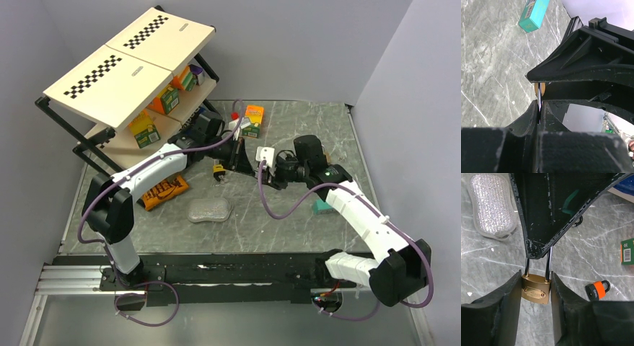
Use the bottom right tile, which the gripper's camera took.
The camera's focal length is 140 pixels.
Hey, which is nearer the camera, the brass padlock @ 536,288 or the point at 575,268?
Pretty sure it's the brass padlock @ 536,288.
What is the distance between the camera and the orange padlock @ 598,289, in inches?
About 14.4 in from the camera.
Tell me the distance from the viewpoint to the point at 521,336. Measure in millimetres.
I'd say 319 mm.
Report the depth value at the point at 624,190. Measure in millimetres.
381 mm from the camera.
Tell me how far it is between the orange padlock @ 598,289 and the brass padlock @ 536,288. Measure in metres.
They're about 0.272 m apart.
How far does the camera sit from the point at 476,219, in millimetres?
301 mm.
